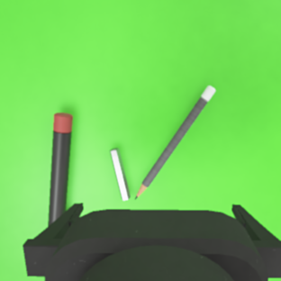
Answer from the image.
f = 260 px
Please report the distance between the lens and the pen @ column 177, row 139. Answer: 0.211 m
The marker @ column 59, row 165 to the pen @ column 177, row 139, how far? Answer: 0.097 m
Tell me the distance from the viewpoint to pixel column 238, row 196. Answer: 0.229 m
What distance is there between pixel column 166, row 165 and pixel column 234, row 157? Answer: 0.060 m
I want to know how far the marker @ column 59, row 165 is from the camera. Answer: 0.214 m
